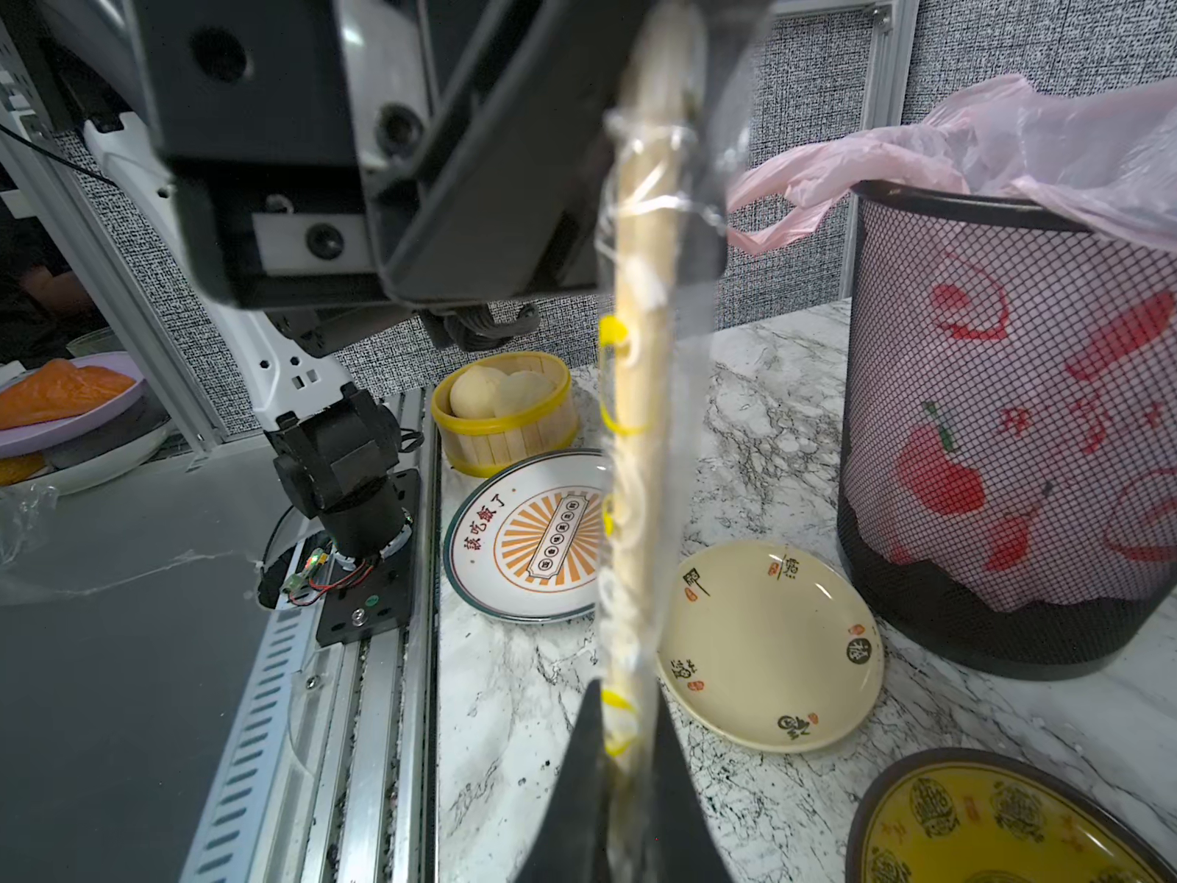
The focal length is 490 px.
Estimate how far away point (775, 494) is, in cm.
48.1
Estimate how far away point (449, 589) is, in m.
0.432
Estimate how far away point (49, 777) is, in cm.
33.4
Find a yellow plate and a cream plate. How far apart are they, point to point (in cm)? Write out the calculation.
Yellow plate: pixel (963, 817), depth ≈ 25.6 cm
Cream plate: pixel (772, 648), depth ≈ 34.9 cm
Difference across the image ≈ 8.4 cm
Depth difference = 34.9 - 25.6 = 9.3 cm
Distance = √(difference across the image² + depth difference²) = √(8.4² + 9.3²) = 12.5 cm
